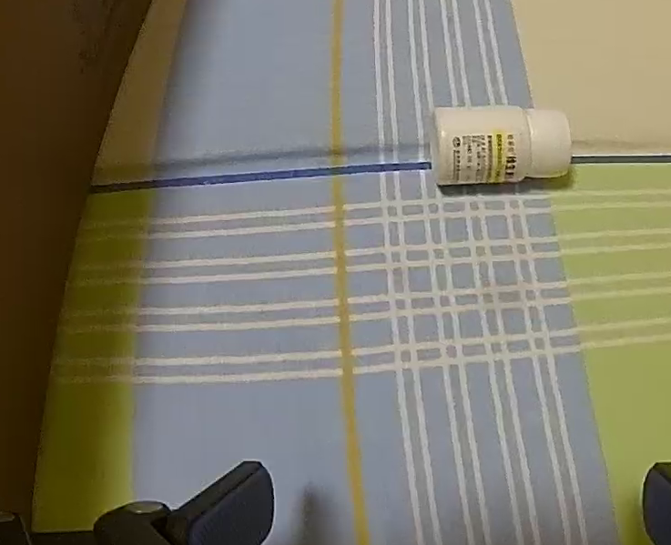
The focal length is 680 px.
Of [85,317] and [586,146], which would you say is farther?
[586,146]

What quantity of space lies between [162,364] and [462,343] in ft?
0.316

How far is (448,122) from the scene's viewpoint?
21.9cm

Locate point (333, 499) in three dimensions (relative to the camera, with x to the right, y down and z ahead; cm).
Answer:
(-0.2, 6.6, 19.0)

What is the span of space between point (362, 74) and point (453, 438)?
0.475 ft

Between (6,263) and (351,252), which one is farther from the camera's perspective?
(351,252)

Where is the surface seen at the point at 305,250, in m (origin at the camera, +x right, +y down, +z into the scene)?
(-0.010, -0.007, 0.228)

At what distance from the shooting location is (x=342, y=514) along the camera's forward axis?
0.617 feet

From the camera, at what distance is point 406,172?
239mm

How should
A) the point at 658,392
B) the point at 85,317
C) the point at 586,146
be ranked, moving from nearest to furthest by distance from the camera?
the point at 658,392, the point at 85,317, the point at 586,146

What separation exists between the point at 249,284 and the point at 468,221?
0.077 m

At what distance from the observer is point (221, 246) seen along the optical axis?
0.755 ft

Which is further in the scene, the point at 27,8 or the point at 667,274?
the point at 667,274

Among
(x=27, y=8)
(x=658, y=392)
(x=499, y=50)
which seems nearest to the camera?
(x=27, y=8)

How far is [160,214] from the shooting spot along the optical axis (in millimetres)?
237

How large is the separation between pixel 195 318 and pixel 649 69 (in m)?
0.208

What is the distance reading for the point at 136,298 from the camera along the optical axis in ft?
0.732

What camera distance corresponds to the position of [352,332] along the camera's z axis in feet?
0.701

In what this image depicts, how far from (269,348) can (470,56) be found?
0.467 ft

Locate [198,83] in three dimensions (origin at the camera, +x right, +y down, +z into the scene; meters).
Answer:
(-0.057, -0.075, 0.262)

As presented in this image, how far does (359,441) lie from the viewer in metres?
0.198

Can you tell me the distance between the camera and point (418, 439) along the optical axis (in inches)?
7.75

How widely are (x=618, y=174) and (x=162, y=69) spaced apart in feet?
0.610
